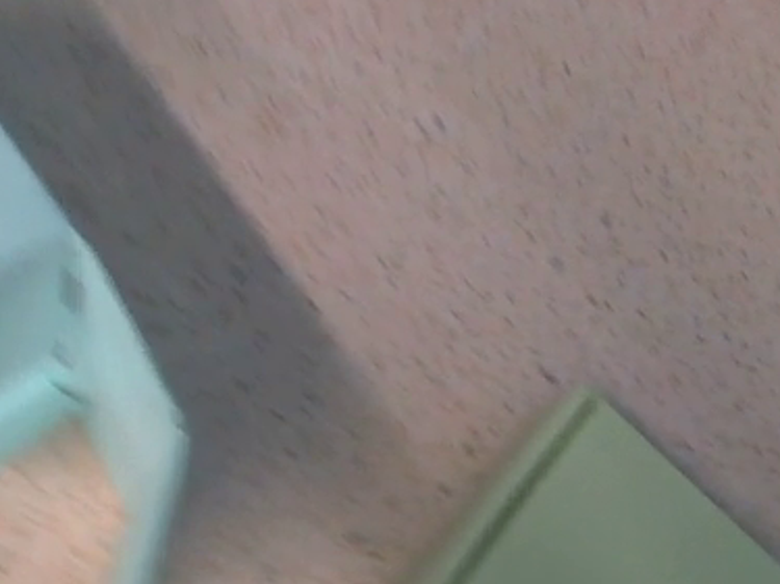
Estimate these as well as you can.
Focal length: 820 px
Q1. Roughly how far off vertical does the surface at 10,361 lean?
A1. ~5°

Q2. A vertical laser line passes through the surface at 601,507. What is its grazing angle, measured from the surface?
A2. ~89°

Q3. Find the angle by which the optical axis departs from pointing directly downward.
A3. ~28°

